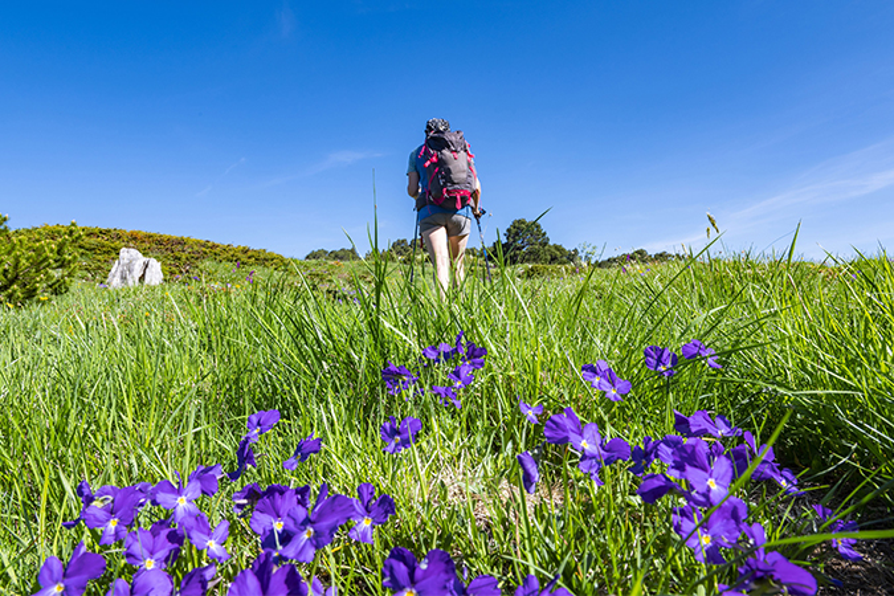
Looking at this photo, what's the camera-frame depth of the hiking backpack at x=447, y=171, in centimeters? approximately 492.0cm
